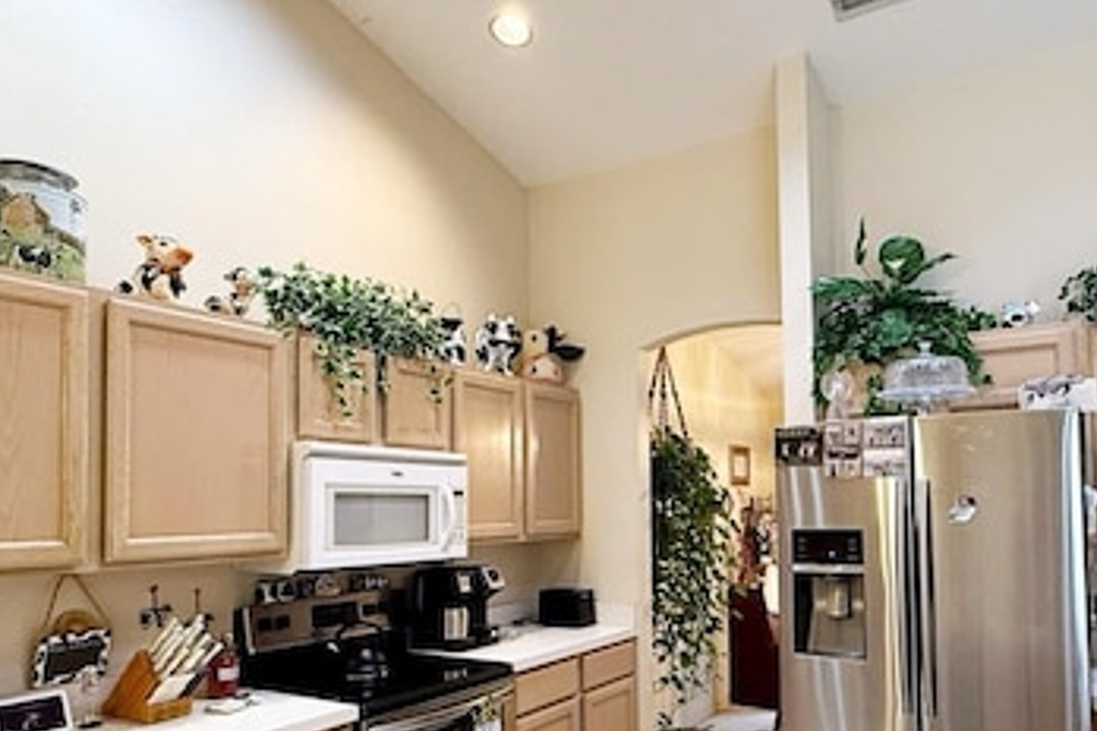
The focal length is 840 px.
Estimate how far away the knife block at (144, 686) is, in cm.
244.9
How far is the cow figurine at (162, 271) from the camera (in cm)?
249.0
